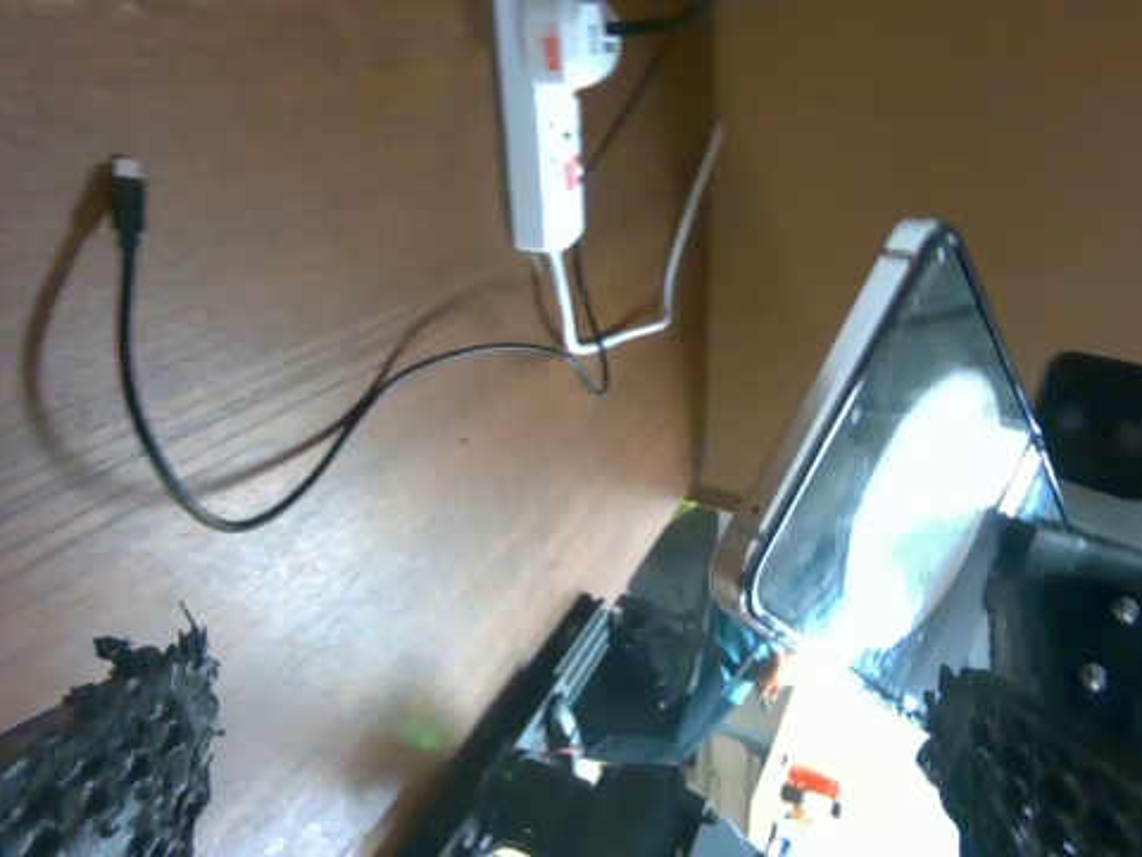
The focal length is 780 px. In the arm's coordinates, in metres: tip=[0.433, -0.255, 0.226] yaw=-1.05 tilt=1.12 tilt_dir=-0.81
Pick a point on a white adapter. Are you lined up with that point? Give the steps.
White adapter: at (557, 48)
Going straight down, the gripper lands: left of the image
Offset right in the image: about 0.335 m
Offset up in the image: about 0.160 m
Image right, in the arm's axes = (cos(yaw), sin(yaw)) = (cos(-1.05), sin(-1.05)) = (0.498, -0.867)
Image up, in the arm's axes = (-sin(yaw), cos(yaw)) = (0.867, 0.498)
Move = offset right * image right + offset up * image up = 0.335 * (0.498, -0.867) + 0.160 * (0.867, 0.498) = (0.306, -0.211) m
Target = tip + move = (0.433, -0.255) + (0.306, -0.211) = (0.739, -0.466) m
Distance to move = sqrt(0.306^2 + (-0.211)^2) = 0.372 m
Lined up (within 0.02 m)? 0.372 >= 0.02, so no
